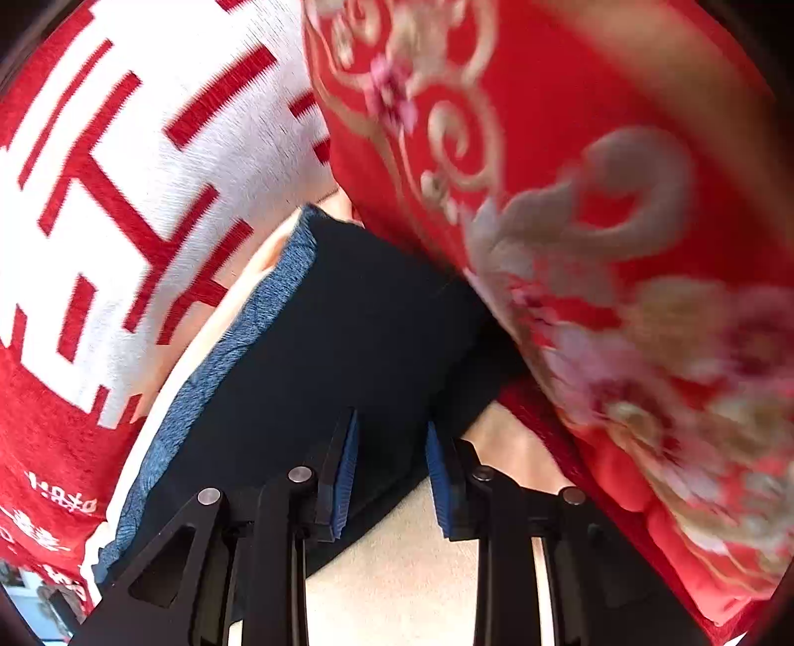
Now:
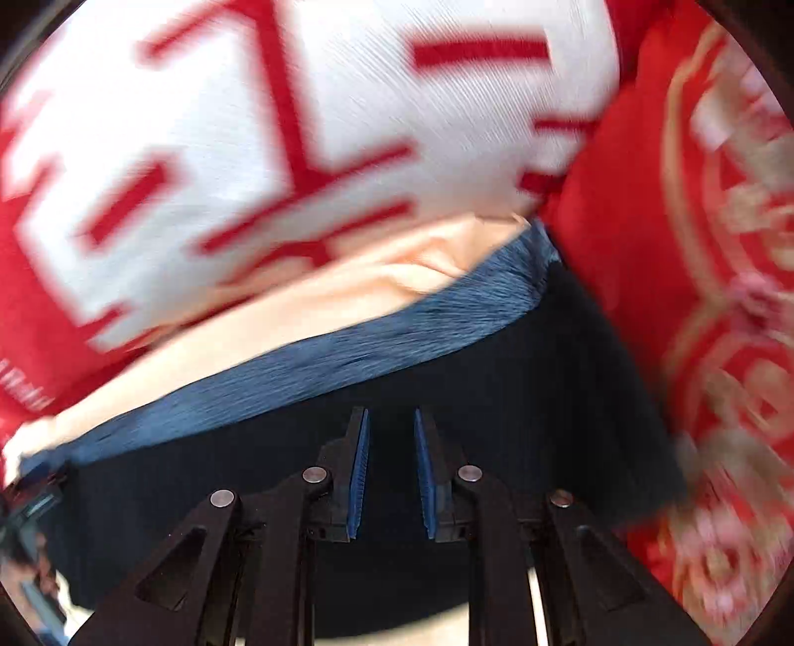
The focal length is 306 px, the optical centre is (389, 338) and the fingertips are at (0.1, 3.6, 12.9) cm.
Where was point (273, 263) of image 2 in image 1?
[182, 314]
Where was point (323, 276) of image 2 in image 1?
[224, 303]
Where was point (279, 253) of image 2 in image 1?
[180, 306]
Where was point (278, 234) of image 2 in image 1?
[169, 293]
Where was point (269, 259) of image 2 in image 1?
[177, 313]
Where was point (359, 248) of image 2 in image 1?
[236, 274]
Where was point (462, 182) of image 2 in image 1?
[271, 186]
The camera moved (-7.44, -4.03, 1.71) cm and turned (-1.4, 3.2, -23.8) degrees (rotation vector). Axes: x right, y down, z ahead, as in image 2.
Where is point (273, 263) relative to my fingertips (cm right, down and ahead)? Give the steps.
Match in image 1: (182, 314)
Lens distortion: too large to triangulate
Depth by eye ≈ 15.2 cm
Right of the camera ≈ -6.3 cm
Down from the camera ≈ -4.0 cm
Offset = (right, down, depth) − fingertips = (-6.3, -4.0, 15.2) − (0.1, 3.6, 12.9) = (-6.4, -7.6, 2.3) cm
Between the fingers? no
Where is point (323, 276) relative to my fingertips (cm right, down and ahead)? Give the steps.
Match in image 1: (224, 303)
Lens distortion: too large to triangulate
Depth by eye ≈ 16.7 cm
Right of the camera ≈ -3.7 cm
Down from the camera ≈ -3.5 cm
Offset = (right, down, depth) − fingertips = (-3.7, -3.5, 16.7) − (0.1, 3.6, 12.9) = (-3.8, -7.1, 3.8) cm
Between the fingers? no
